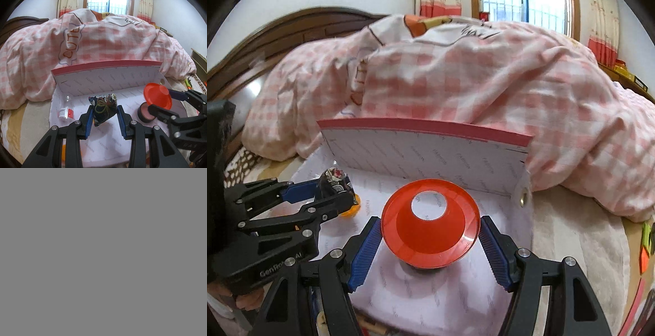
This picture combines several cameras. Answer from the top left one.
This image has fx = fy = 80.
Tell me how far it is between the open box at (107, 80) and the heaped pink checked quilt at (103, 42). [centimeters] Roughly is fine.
9 centimeters
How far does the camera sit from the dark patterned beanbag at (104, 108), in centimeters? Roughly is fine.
10 centimeters
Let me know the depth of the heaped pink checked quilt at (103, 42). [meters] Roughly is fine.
0.16 meters
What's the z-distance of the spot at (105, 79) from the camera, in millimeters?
179 millimeters
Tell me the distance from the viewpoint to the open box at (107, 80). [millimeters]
182 millimeters
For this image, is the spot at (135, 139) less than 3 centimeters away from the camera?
no
